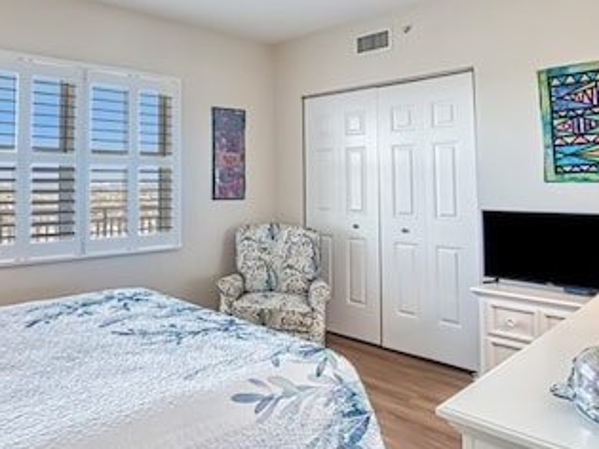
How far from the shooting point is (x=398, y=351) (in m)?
4.18

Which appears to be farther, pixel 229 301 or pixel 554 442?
pixel 229 301

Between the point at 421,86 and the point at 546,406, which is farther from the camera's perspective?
the point at 421,86

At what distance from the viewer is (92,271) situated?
334cm

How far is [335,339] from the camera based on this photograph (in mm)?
4499

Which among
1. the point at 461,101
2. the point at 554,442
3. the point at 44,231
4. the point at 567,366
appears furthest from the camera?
the point at 461,101

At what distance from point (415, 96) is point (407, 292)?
150 cm

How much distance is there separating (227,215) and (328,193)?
92 cm

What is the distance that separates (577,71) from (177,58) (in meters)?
2.72

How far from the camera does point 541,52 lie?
3374 mm

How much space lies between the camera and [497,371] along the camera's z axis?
1368 mm

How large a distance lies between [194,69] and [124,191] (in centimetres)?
125

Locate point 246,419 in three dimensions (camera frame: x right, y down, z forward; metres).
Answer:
(-0.17, 0.55, 1.46)

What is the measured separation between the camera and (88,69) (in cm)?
320

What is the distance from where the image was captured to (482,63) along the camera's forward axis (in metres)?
3.58

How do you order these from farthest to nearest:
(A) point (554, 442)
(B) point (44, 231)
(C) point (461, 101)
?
(C) point (461, 101) > (B) point (44, 231) > (A) point (554, 442)

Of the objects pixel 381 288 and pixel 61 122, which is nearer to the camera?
pixel 61 122

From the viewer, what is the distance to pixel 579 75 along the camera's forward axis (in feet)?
10.7

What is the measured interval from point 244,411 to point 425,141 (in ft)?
9.51

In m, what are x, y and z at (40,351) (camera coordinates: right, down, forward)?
(-0.96, 0.47, 1.69)

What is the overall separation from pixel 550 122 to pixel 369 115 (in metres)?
1.27

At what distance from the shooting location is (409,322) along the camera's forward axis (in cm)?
409

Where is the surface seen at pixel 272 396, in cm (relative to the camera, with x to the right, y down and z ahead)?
(-10, 52, 158)
